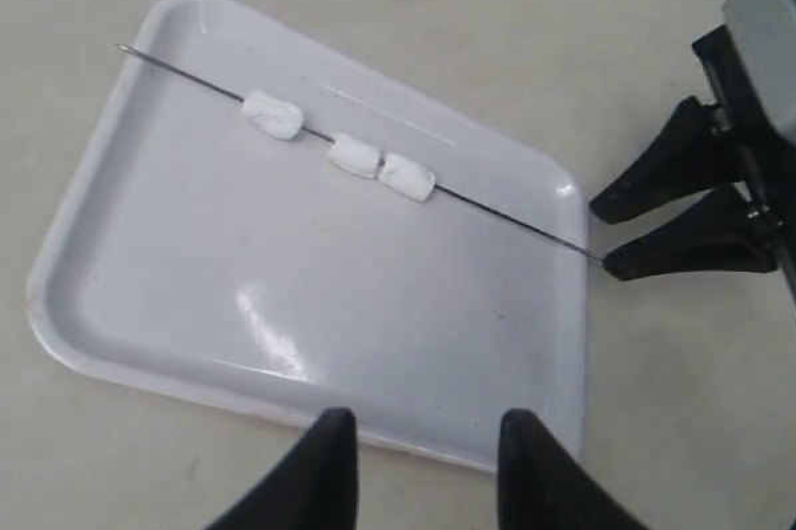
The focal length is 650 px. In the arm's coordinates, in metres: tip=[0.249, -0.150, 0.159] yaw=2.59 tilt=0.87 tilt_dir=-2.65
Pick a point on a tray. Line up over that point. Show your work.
Tray: at (217, 269)
Where the gripper would land: (206, 494)
Gap right in the picture ≈ -0.008 m
Gap up in the picture ≈ 0.090 m
Picture right, in the arm's axes = (cos(yaw), sin(yaw)) = (cos(2.59), sin(2.59)) = (-0.852, 0.524)
Picture up, in the arm's axes = (-sin(yaw), cos(yaw)) = (-0.524, -0.852)
Move = gap right × picture right + gap up × picture up = -0.008 × (-0.852, 0.524) + 0.090 × (-0.524, -0.852) = (-0.040, -0.081) m
Target = tip + move = (0.249, -0.150) + (-0.040, -0.081) = (0.209, -0.231) m
Distance to move = √((-0.040)² + (-0.081)²) = 0.090 m
Lined up before moving (within 0.02 m)? 0.090 ≥ 0.02, so no
